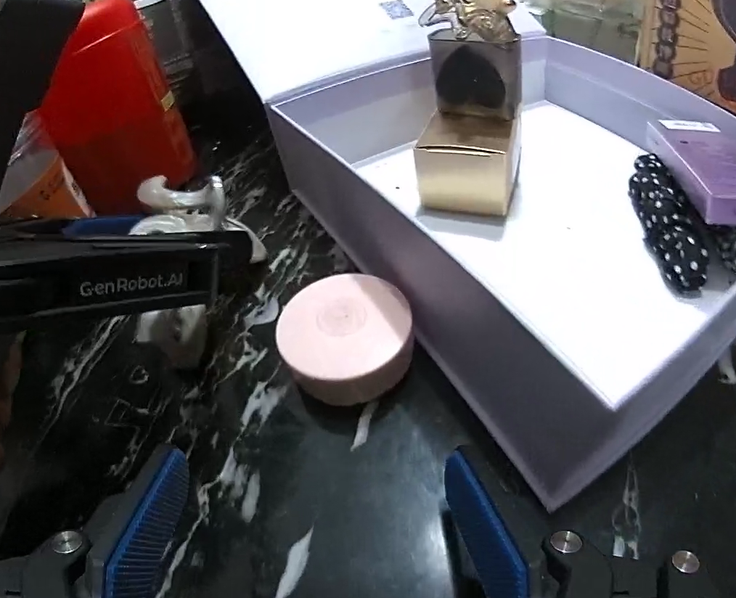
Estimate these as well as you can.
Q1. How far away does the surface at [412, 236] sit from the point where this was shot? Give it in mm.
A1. Approximately 139 mm

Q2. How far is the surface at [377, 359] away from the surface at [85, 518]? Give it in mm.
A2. Approximately 131 mm

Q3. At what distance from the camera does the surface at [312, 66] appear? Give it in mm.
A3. Approximately 234 mm

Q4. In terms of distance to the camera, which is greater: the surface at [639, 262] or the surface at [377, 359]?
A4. The surface at [639, 262]

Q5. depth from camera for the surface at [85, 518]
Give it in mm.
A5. Approximately 134 mm

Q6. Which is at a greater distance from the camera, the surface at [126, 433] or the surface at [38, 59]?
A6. The surface at [126, 433]

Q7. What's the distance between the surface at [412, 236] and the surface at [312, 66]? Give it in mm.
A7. Approximately 156 mm

